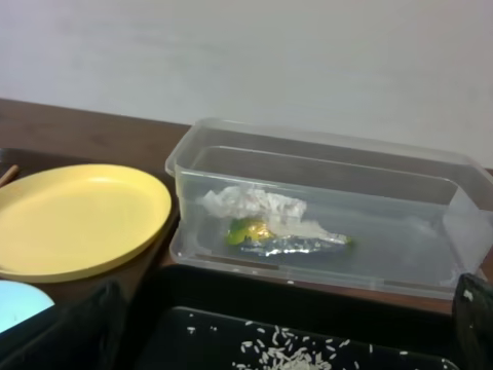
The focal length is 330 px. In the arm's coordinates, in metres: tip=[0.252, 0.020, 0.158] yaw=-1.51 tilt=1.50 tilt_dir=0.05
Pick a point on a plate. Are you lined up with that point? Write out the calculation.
Plate: pixel (74, 219)
Where the gripper would land if it went straight down: below the picture
Offset right in the picture ≈ -0.211 m
Offset up in the picture ≈ 0.222 m
Picture right, in the arm's axes = (cos(yaw), sin(yaw)) = (cos(-1.51), sin(-1.51)) = (0.061, -0.998)
Picture up, in the arm's axes = (-sin(yaw), cos(yaw)) = (0.998, 0.061)
Move = offset right × picture right + offset up × picture up = -0.211 × (0.061, -0.998) + 0.222 × (0.998, 0.061) = (0.209, 0.224) m
Target = tip + move = (0.252, 0.020) + (0.209, 0.224) = (0.461, 0.244) m
Distance to move = √(0.209² + 0.224²) = 0.306 m
Lined up (within 0.02 m)? 0.306 ≥ 0.02, so no
